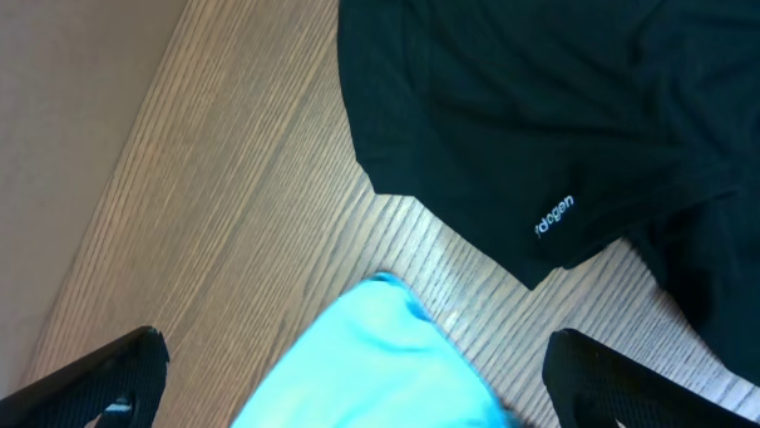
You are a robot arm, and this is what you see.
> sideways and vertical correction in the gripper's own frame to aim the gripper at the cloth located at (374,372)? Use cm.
1.5 cm right, 20.0 cm down.
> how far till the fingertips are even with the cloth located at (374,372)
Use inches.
7.0 in.
